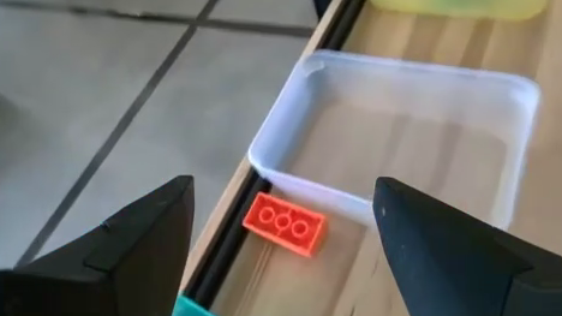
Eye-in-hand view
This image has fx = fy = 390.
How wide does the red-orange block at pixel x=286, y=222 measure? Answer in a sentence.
For the red-orange block at pixel x=286, y=222, the width is 1.4 inches.
